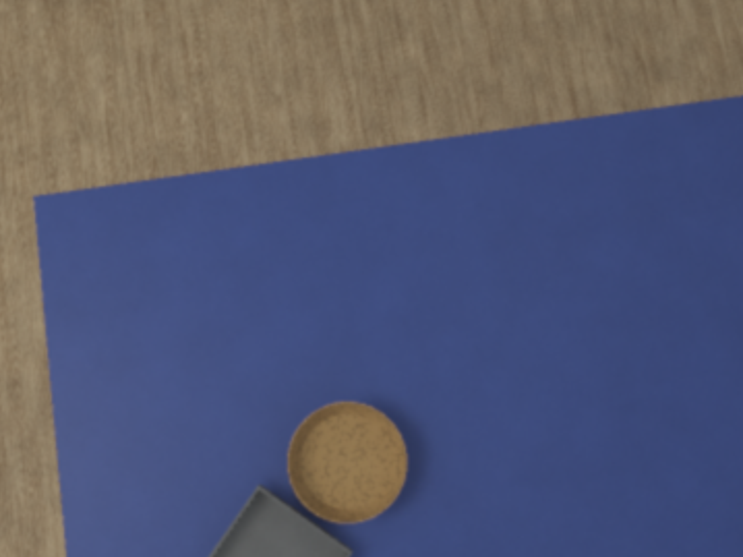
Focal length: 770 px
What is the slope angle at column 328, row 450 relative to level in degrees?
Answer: 0
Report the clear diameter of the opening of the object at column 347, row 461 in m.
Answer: 0.121
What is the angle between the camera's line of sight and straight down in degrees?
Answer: 12
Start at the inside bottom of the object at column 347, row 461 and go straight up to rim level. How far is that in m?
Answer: 0.026
